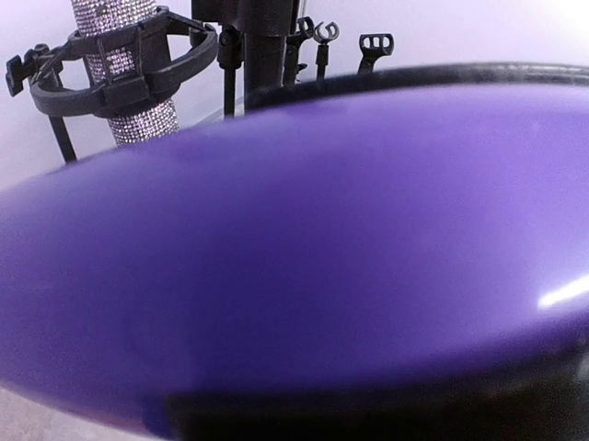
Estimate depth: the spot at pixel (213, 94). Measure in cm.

64.2

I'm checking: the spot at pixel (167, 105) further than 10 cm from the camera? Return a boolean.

true

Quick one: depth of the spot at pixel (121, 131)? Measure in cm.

14.7

